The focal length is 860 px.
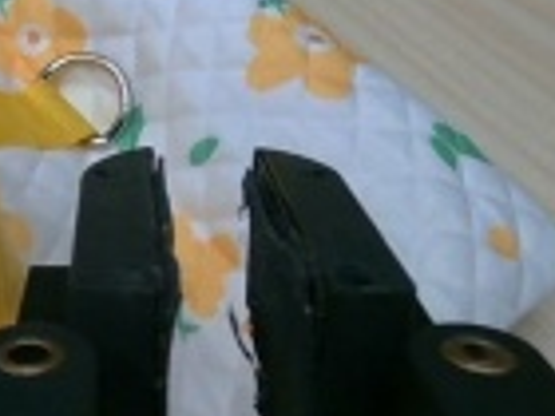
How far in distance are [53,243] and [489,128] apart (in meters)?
0.113

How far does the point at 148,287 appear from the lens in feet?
0.233

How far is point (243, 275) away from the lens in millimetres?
175

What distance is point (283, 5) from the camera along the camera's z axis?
198 millimetres

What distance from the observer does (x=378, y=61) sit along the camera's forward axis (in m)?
0.231

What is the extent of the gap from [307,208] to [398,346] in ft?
0.056

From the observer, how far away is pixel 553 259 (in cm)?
17.8

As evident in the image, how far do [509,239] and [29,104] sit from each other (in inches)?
4.31

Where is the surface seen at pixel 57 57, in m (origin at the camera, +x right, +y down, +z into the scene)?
(-0.053, -0.036, 0.201)

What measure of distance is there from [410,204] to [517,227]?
2.1 cm

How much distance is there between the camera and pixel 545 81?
0.760ft

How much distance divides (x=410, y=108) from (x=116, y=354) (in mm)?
127

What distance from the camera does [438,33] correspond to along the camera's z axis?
0.778ft

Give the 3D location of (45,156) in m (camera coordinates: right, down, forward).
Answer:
(-0.052, -0.011, 0.188)

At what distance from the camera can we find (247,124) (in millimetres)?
185

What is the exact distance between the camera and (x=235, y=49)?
19.2 cm

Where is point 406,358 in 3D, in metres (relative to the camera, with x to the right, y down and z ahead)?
(0.010, 0.012, 0.072)
